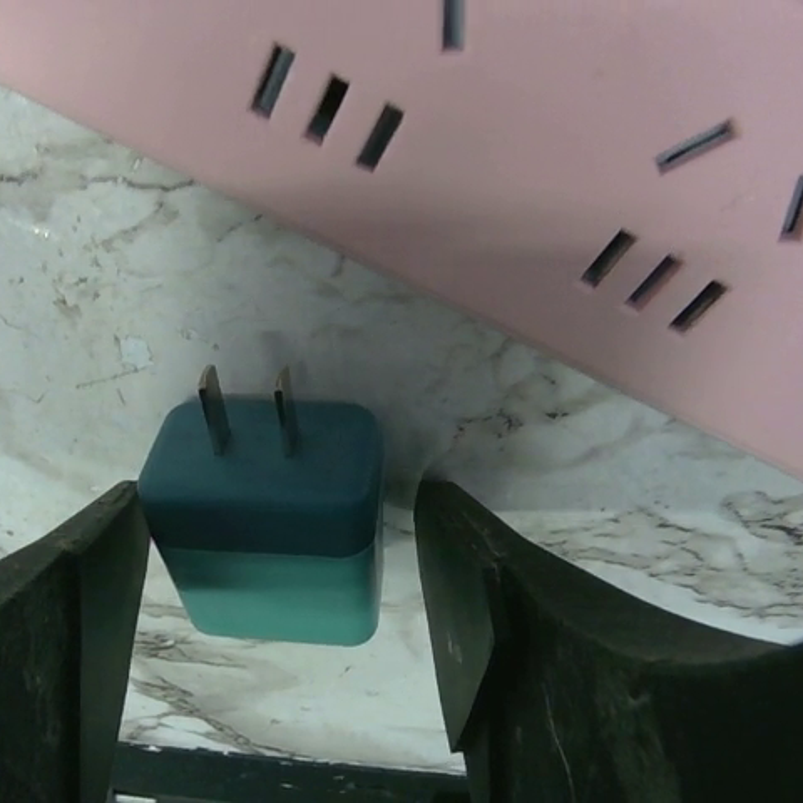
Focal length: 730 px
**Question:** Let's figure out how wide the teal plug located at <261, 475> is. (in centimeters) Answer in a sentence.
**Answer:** The physical width of the teal plug located at <261, 475> comes out to 4.1 centimeters.

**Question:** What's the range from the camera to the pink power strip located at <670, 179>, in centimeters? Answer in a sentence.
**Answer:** The pink power strip located at <670, 179> sits 7.5 centimeters from the camera.

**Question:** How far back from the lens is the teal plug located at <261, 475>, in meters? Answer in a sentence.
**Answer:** The teal plug located at <261, 475> sits 0.124 meters from the camera.

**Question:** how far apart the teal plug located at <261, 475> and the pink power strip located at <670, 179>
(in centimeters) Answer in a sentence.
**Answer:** The vector from the teal plug located at <261, 475> to the pink power strip located at <670, 179> has a length of 7.6 centimeters.

